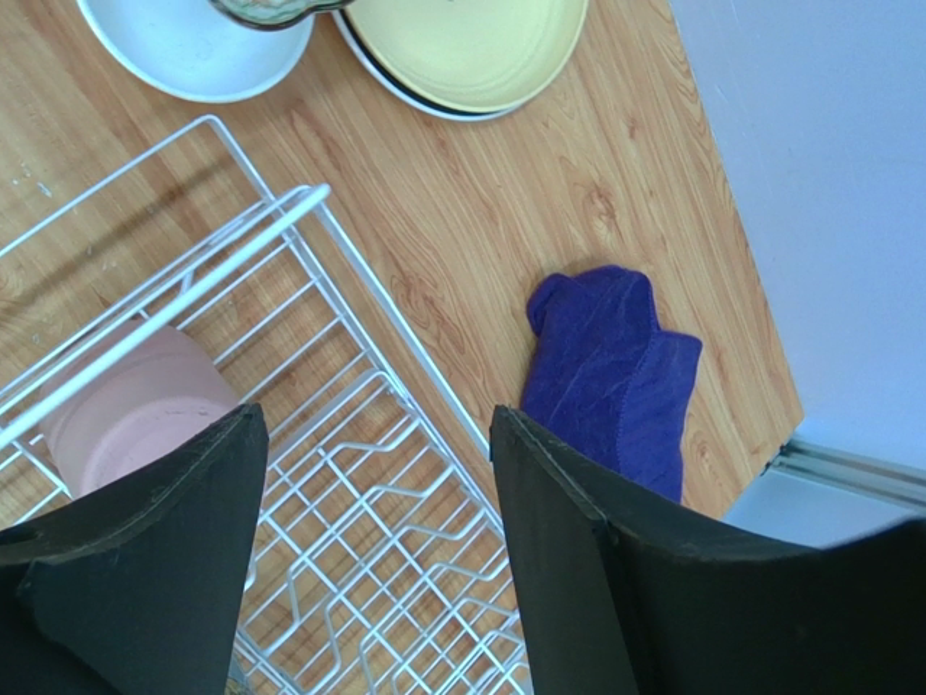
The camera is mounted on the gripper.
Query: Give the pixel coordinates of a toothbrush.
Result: I can't answer that: there isn't a toothbrush in the photo.
Query: Point to the pink tumbler, then give the depth in cm.
Result: (136, 414), 20 centimeters
